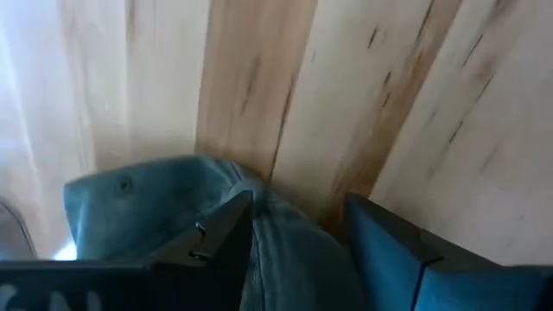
Operator: Where along the depth axis is the surface at (317, 161), counting from the camera? In mm, please.
Robot: Around 119 mm.
Operator: Q: distance between the surface at (317, 161) and the grey fabric at (285, 250)? In mm, please.
Robot: That's roughly 39 mm.
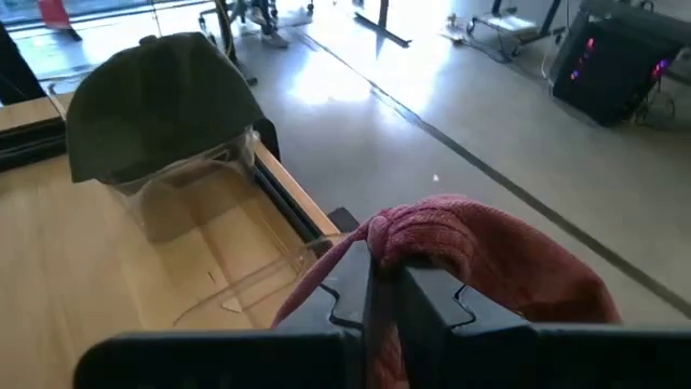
Operator: Where along the depth axis is the surface at (256, 326), counting from the camera? In mm, please.
Robot: Around 348 mm.
Operator: Q: distance between the surface at (83, 262) and the surface at (377, 176)? In mm, please.
Robot: That's roughly 1505 mm.
